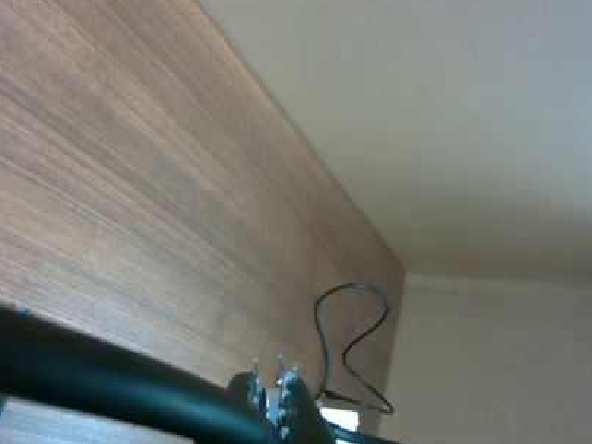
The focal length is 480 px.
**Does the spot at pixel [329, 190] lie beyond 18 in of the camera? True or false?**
True

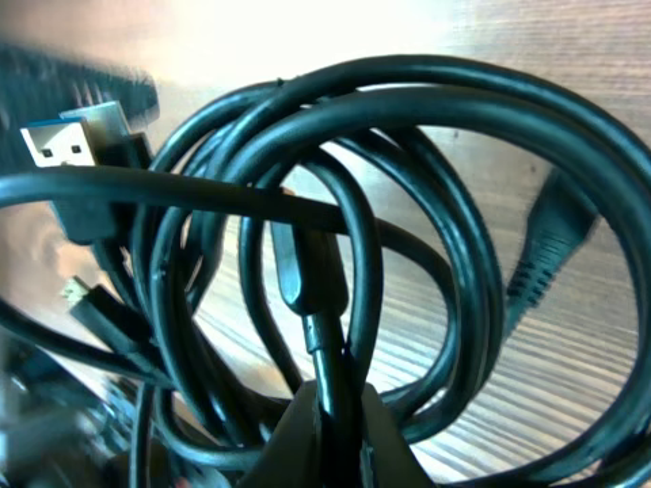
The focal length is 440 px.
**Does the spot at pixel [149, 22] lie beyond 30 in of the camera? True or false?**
False

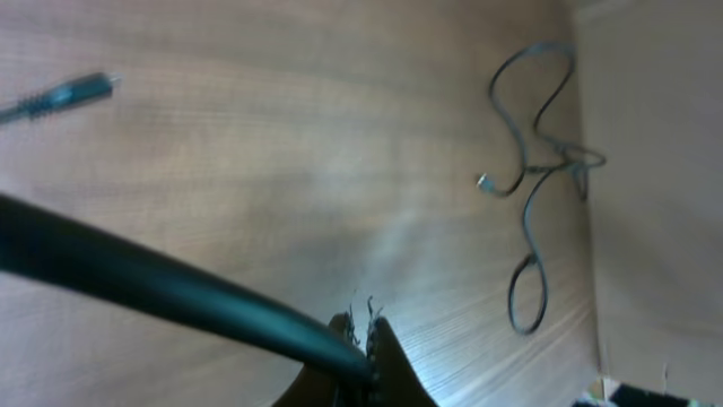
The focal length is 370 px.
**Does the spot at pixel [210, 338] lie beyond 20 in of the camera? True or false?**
False

